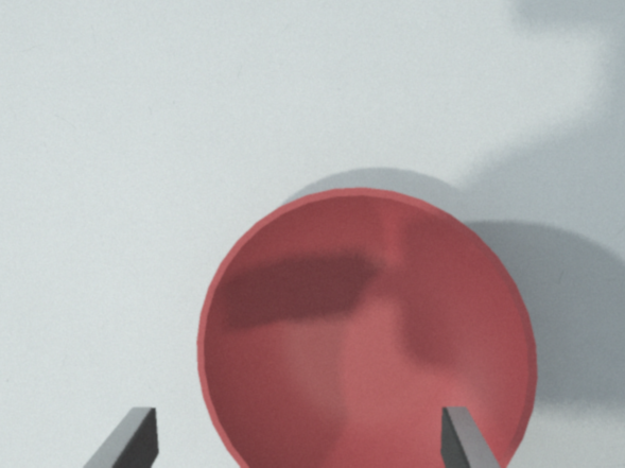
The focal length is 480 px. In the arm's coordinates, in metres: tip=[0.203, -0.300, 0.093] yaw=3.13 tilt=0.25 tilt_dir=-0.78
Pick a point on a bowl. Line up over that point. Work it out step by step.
Bowl: pixel (362, 336)
Where the gripper would land: (344, 353)
Error right in the picture ≈ 0.007 m
Error up in the picture ≈ 0.007 m
Picture right, in the arm's axes = (cos(yaw), sin(yaw)) = (cos(3.13), sin(3.13)) = (-1.000, 0.012)
Picture up, in the arm's axes = (-sin(yaw), cos(yaw)) = (-0.012, -1.000)
Move = error right × picture right + error up × picture up = 0.007 × (-1.000, 0.012) + 0.007 × (-0.012, -1.000) = (-0.007, -0.007) m
New position = tip + move = (0.203, -0.300) + (-0.007, -0.007) = (0.196, -0.307) m
Distance to move = √((-0.007)² + (-0.007)²) = 0.010 m
Lined up to begin with (within 0.02 m)? 0.010 < 0.02, so yes
